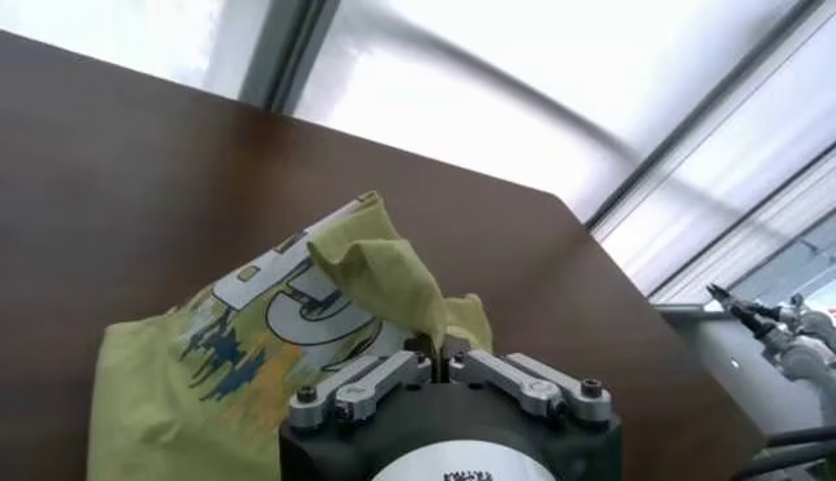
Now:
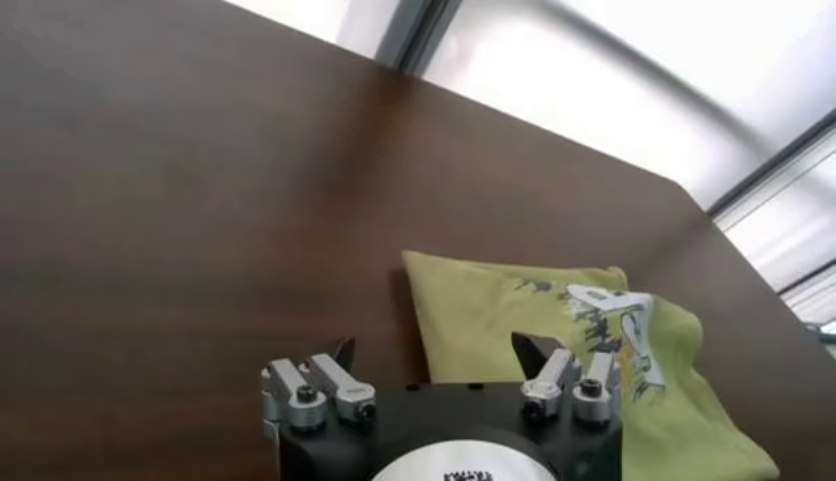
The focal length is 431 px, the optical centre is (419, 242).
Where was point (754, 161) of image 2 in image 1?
[626, 170]
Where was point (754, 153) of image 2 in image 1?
[626, 163]
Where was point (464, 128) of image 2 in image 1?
[323, 170]
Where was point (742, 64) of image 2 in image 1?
[599, 86]
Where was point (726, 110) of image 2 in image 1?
[594, 126]
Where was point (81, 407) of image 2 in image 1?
out of view
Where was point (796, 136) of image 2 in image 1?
[655, 146]
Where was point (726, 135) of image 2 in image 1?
[598, 148]
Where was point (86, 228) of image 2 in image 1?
out of view
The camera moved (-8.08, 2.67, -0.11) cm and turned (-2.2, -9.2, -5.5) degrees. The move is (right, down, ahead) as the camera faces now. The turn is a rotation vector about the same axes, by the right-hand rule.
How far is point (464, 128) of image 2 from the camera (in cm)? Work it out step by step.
Same point in image 1: (323, 170)
Lens distortion: small
With the camera's turn undone = (323, 170) rotated by (2.2, 9.2, 5.5) degrees = (401, 149)
Shift in x = 401 - 464 = -63 px
Pixels from centre = 401 - 419 = -18 px
Depth = (focal length * move right - pixels from centre * move ahead) / shift = (431 * (-8.08) - (-18) * (-0.11)) / (-63) = (-3482.48 - 1.98) / (-63) = -3484.46 / (-63) = 55.3 cm
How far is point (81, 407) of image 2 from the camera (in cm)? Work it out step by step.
Same point in image 1: out of view, so can't triangulate
Depth: about 18.4 cm
